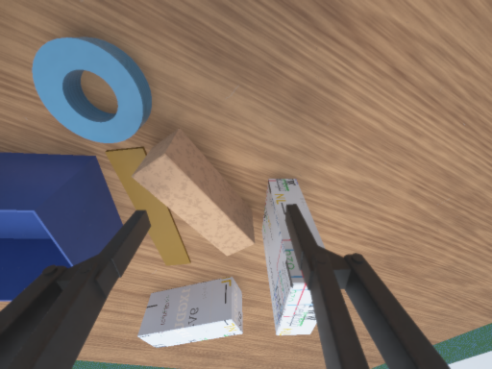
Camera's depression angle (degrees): 54
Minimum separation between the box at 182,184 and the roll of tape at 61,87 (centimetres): 1.7
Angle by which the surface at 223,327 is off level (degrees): 0
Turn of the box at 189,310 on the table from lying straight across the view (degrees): 17
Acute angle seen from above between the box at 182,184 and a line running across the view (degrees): 57
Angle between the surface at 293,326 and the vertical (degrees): 90
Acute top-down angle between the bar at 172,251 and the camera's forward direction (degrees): 2
